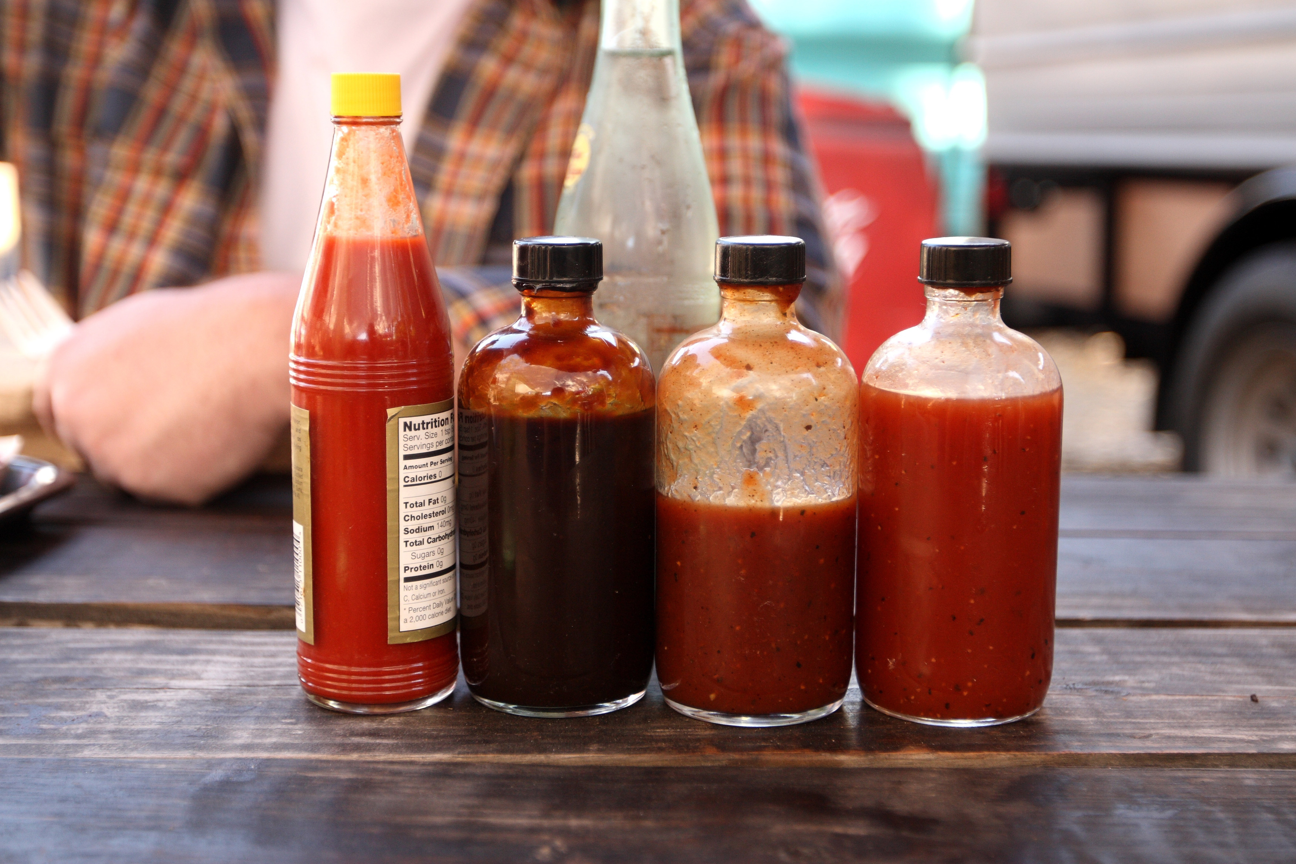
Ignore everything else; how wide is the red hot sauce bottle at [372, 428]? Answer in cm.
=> Something like 4.7 centimeters.
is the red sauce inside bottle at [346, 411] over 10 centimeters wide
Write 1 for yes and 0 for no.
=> 0
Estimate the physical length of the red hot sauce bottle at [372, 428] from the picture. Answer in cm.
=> around 19.2 centimeters
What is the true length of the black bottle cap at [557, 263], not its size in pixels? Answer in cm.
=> Best guess, 2.6 centimeters.
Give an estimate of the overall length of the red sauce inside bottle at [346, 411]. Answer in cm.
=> Maybe 13.9 centimeters.
